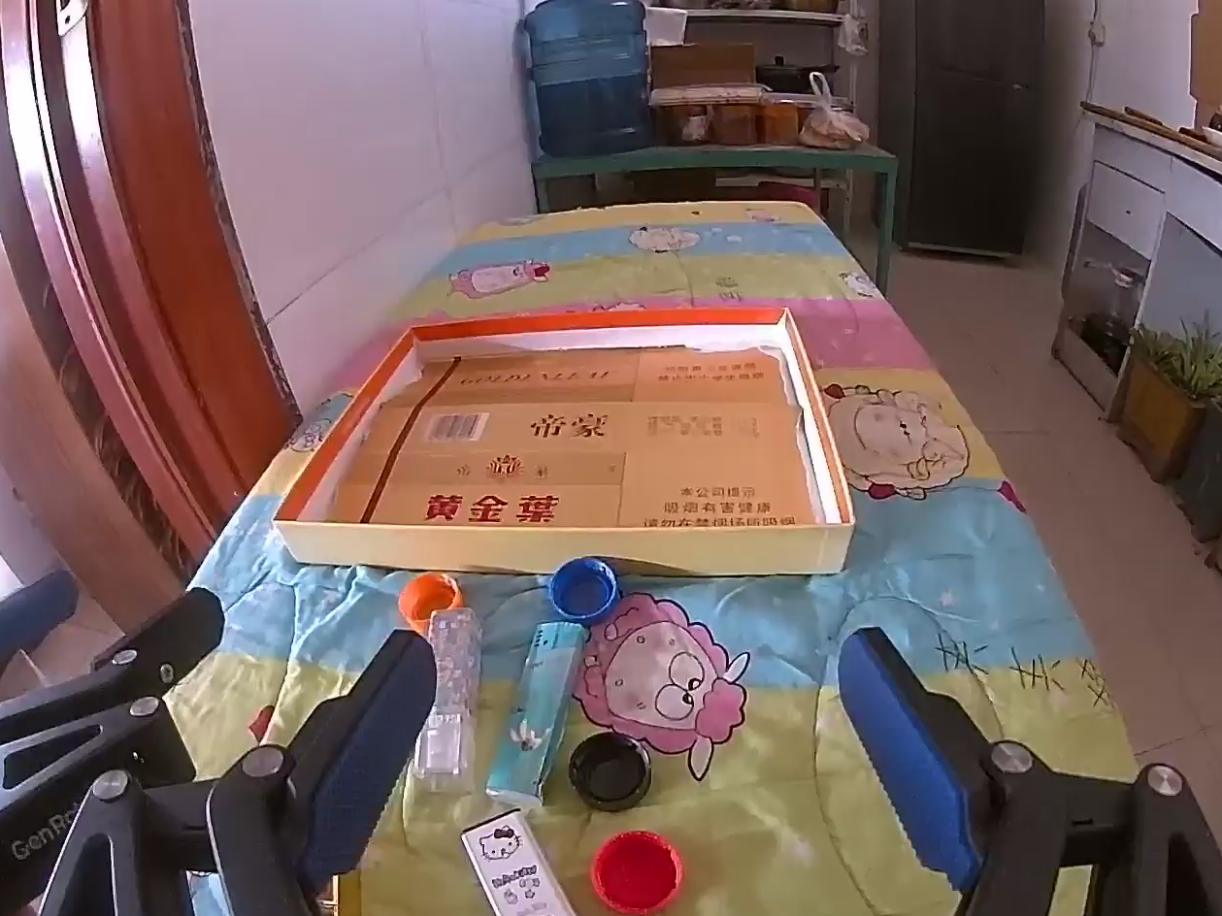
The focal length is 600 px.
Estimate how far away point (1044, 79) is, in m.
1.571
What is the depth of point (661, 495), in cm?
32.2
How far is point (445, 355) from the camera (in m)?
0.463
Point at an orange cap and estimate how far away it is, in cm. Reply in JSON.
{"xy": [434, 591], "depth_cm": 27.7}
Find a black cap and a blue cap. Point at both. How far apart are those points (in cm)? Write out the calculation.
Black cap: pixel (607, 770), depth ≈ 20.7 cm
Blue cap: pixel (585, 586), depth ≈ 27.4 cm
Offset across the image ≈ 6.2 cm
Depth offset = 27.4 - 20.7 = 6.7 cm
Straight-line distance = sqrt(offset across the image^2 + depth offset^2) = sqrt(6.2^2 + 6.7^2) = 9.1 cm
